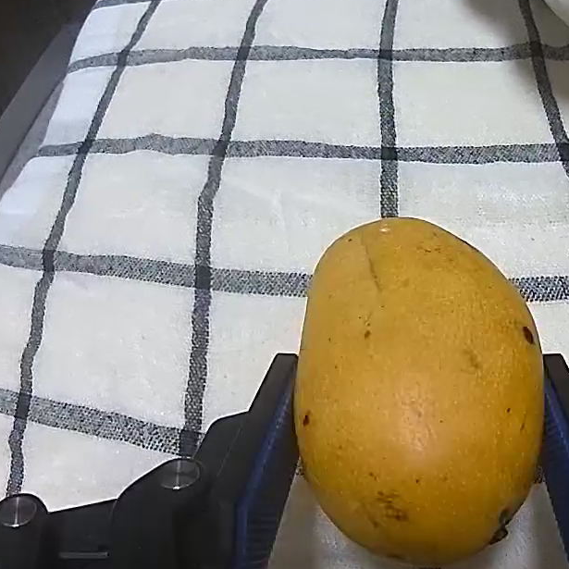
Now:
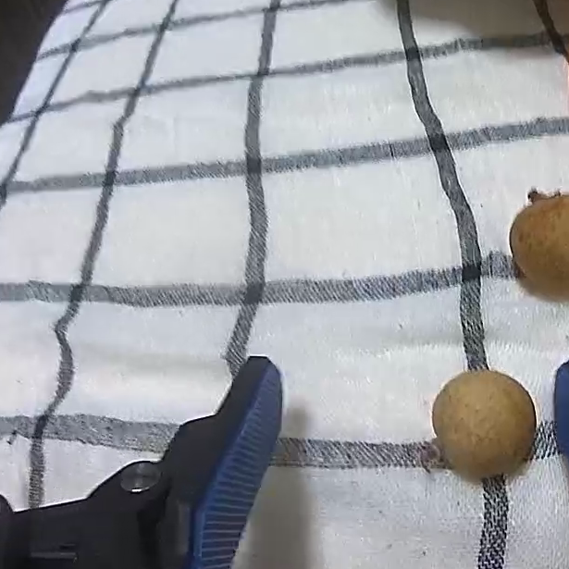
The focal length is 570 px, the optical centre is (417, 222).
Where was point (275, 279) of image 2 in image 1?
hidden
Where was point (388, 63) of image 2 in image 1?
[539, 161]
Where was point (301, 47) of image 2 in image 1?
[431, 120]
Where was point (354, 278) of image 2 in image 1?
hidden
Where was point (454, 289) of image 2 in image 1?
out of view
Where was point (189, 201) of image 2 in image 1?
hidden
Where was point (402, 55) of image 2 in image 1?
[554, 152]
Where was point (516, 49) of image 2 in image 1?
out of view
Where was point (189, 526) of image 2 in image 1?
on the gripper
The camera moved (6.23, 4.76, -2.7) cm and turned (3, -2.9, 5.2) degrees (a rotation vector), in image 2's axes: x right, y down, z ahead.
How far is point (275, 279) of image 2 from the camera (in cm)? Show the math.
Match in image 1: hidden, so can't triangulate
Depth ≈ 15.9 cm
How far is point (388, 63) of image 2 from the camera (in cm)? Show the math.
Match in image 1: (539, 161)
Lens distortion: small
With the camera's turn undone = (539, 161) rotated by (-3, 2.9, -5.2) degrees = (564, 178)
Shift in x = 564 − 388 = 176 px
Pixels from centre = 564 − 417 = 147 px
Depth = (focal length × move right − pixels from centre × move ahead) ÷ shift = (570 × 6.23 − 147 × (-2.7)) ÷ 176 = (3551.1 − (-396.9)) ÷ 176 = 3948 ÷ 176 = 22.4 cm
